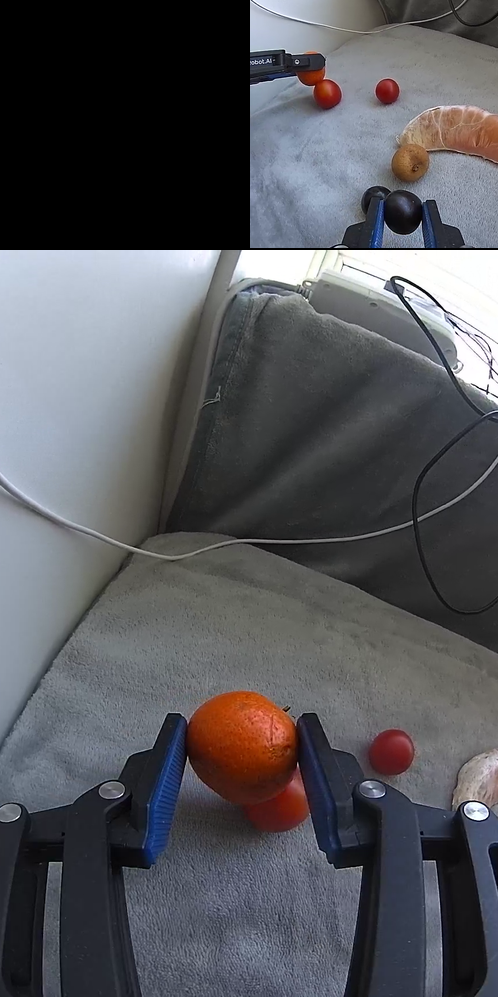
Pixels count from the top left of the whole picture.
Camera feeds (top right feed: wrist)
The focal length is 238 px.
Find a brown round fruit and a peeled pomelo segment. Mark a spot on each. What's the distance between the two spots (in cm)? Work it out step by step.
Brown round fruit: at (409, 163), depth ≈ 16.6 cm
Peeled pomelo segment: at (470, 136), depth ≈ 17.6 cm
Gap across the image ≈ 5.1 cm
Depth gap = 17.6 − 16.6 = 1.0 cm
Distance = √(gap across the image² + depth gap²) = √(5.1² + 1.0²) = 5.2 cm
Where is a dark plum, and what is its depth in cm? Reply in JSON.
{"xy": [402, 211], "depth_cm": 11.6}
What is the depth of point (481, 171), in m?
0.168
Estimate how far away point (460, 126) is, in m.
0.180
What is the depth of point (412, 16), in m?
0.351
